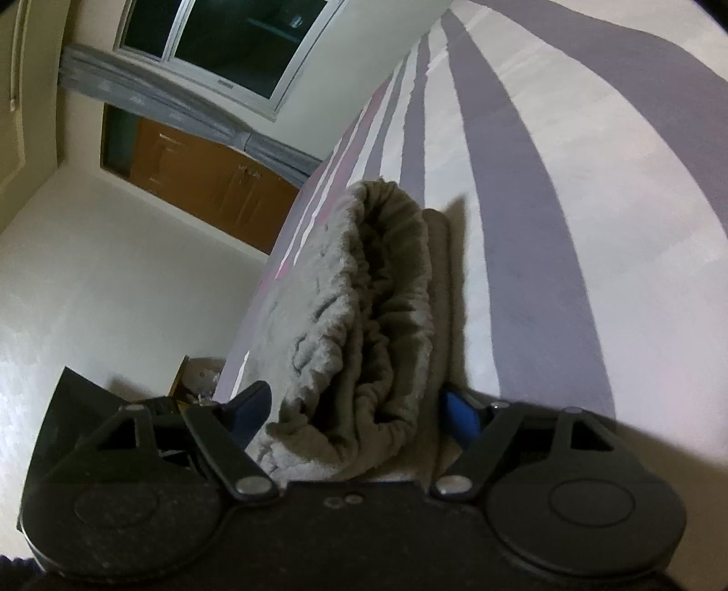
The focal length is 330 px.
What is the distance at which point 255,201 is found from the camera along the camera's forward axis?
241.6cm

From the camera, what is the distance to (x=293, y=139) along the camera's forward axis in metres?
1.978

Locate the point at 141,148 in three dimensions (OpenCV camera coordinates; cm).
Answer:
(-170.8, -127.5, 208.7)

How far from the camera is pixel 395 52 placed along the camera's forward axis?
1.422 meters

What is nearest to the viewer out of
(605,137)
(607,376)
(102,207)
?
(607,376)

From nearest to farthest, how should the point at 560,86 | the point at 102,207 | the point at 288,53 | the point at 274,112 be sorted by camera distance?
the point at 560,86 < the point at 288,53 < the point at 274,112 < the point at 102,207

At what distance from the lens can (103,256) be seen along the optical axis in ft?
6.882

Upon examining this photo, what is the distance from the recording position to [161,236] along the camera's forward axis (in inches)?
96.42

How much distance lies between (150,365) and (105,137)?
1960 mm

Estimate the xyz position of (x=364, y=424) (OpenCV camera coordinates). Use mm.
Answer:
(4, 43, 117)

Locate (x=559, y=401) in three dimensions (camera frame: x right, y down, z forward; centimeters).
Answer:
(6.9, 3.2, 9.5)

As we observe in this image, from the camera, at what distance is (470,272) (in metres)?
0.171

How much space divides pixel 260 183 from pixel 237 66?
900 millimetres

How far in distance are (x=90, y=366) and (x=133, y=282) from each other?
73.8 centimetres

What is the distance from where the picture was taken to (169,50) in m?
1.479

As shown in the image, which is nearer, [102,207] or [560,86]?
[560,86]

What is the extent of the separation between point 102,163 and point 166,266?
1.245 metres

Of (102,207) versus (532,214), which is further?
(102,207)

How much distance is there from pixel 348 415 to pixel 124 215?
3.060 m

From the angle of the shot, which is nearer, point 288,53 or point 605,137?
point 605,137

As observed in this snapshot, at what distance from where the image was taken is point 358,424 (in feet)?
0.385

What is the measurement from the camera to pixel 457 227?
204mm

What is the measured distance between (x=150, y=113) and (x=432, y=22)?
6.002ft
